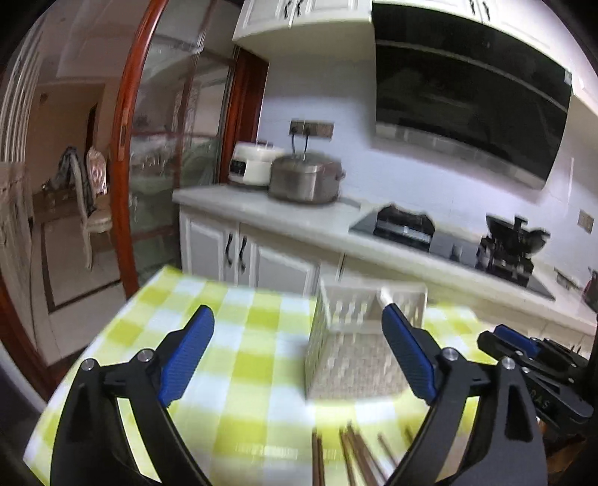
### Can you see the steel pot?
yes

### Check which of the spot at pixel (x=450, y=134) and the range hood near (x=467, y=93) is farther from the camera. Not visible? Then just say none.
the spot at pixel (x=450, y=134)

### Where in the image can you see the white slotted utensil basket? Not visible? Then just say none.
(x=358, y=336)

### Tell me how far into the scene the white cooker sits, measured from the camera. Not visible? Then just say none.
around 0.998 m

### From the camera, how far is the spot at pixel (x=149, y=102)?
around 0.734 m

